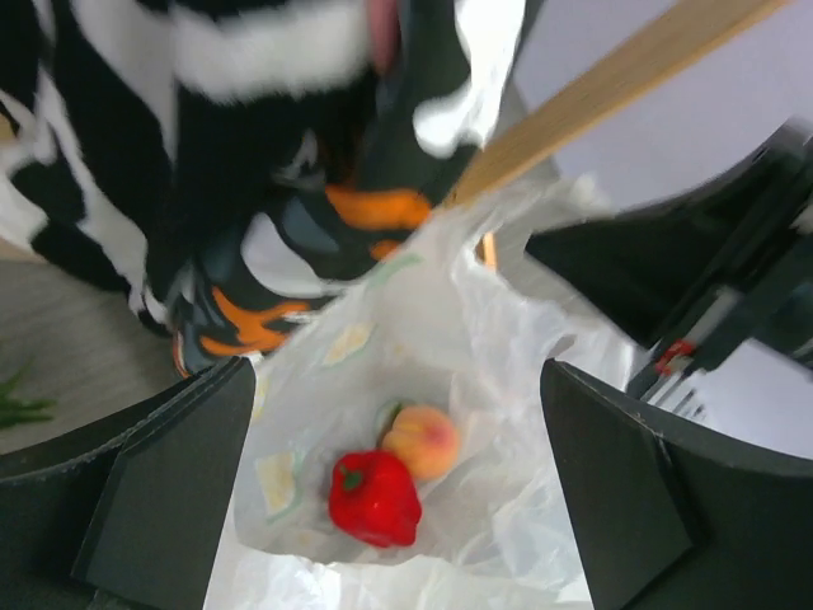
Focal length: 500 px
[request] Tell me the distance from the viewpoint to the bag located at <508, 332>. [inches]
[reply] 13.9
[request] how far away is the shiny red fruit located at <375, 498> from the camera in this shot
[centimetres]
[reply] 42.9
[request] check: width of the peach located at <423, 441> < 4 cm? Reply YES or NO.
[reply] NO
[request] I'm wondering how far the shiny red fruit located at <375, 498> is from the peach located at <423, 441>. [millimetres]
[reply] 75
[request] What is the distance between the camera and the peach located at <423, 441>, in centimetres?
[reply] 47.8
